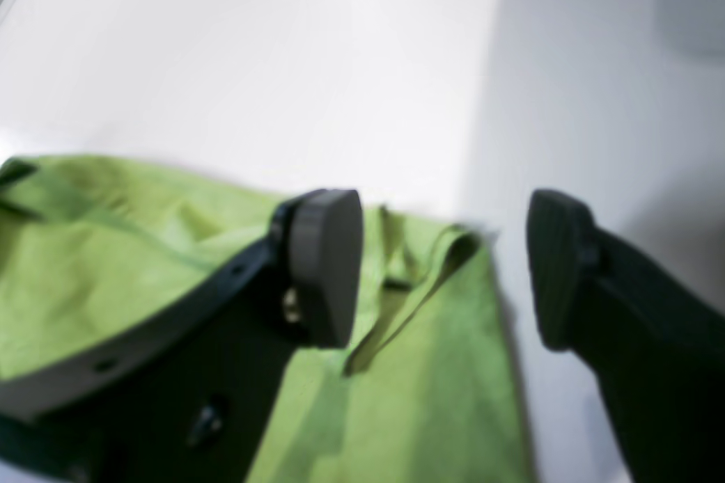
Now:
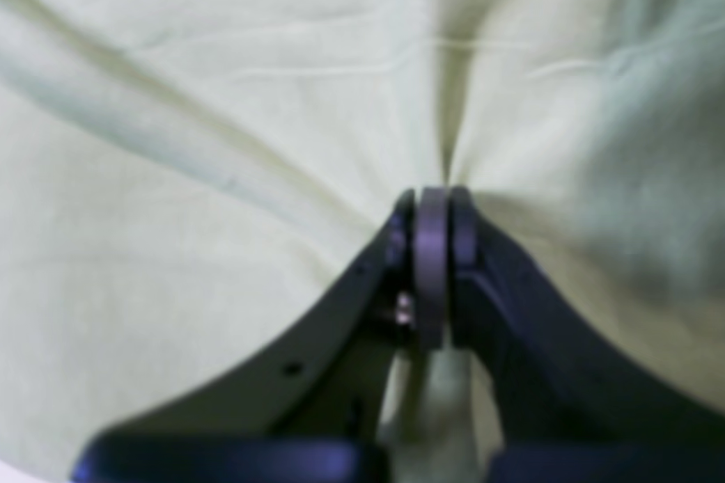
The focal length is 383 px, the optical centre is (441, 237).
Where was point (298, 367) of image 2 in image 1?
on the gripper
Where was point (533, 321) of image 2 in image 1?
on the gripper
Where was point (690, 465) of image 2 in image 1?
on the gripper
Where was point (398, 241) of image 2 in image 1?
on the gripper
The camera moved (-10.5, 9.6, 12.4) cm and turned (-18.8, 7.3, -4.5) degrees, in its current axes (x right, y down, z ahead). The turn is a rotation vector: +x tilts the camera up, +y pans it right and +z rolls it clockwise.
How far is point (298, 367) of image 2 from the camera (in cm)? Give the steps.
Same point in image 1: it moves with the camera, so can't triangulate
Depth by eye ≈ 5.9 cm
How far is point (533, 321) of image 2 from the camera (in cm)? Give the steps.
Same point in image 1: it moves with the camera, so can't triangulate
Depth by eye ≈ 6.7 cm
